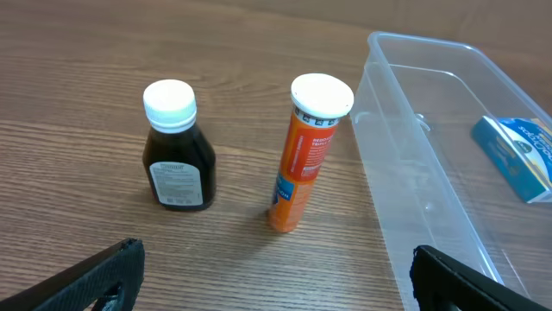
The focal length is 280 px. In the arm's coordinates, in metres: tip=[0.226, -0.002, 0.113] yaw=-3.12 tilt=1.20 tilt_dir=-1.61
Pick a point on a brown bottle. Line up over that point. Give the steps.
Brown bottle: at (178, 154)
Going straight down, the gripper lands: below the image
Gap right in the image ≈ -0.057 m
Gap up in the image ≈ 0.086 m
Image right, in the arm's axes = (cos(yaw), sin(yaw)) = (cos(-3.12), sin(-3.12)) = (-1.000, -0.022)
Image up, in the arm's axes = (-sin(yaw), cos(yaw)) = (0.022, -1.000)
Move = gap right * image right + gap up * image up = -0.057 * (-1.000, -0.022) + 0.086 * (0.022, -1.000) = (0.059, -0.085) m
New position = tip + move = (0.226, -0.002) + (0.059, -0.085) = (0.285, -0.087) m
Length of the move = sqrt(0.059^2 + (-0.085)^2) = 0.103 m
Lined up before the move (within 0.02 m)? 0.103 >= 0.02, so no
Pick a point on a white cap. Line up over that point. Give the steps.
White cap: at (169, 98)
Going straight down, the gripper lands: below the image
Gap right in the image ≈ -0.062 m
Gap up in the image ≈ 0.097 m
Image right, in the arm's axes = (cos(yaw), sin(yaw)) = (cos(-3.12), sin(-3.12)) = (-1.000, -0.022)
Image up, in the arm's axes = (-sin(yaw), cos(yaw)) = (0.022, -1.000)
Move = gap right * image right + gap up * image up = -0.062 * (-1.000, -0.022) + 0.097 * (0.022, -1.000) = (0.064, -0.096) m
New position = tip + move = (0.226, -0.002) + (0.064, -0.096) = (0.290, -0.098) m
Length of the move = sqrt(0.064^2 + (-0.096)^2) = 0.115 m
Lined up before the move (within 0.02 m)? 0.115 >= 0.02, so no
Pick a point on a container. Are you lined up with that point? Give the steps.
Container: at (451, 207)
Going straight down, the gripper lands: below the image
Gap right in the image ≈ 0.109 m
Gap up in the image ≈ 0.050 m
Image right, in the arm's axes = (cos(yaw), sin(yaw)) = (cos(-3.12), sin(-3.12)) = (-1.000, -0.022)
Image up, in the arm's axes = (-sin(yaw), cos(yaw)) = (0.022, -1.000)
Move = gap right * image right + gap up * image up = 0.109 * (-1.000, -0.022) + 0.050 * (0.022, -1.000) = (-0.108, -0.052) m
New position = tip + move = (0.226, -0.002) + (-0.108, -0.052) = (0.118, -0.054) m
Length of the move = sqrt((-0.108)^2 + (-0.052)^2) = 0.120 m
Lined up (within 0.02 m)? 0.120 >= 0.02, so no
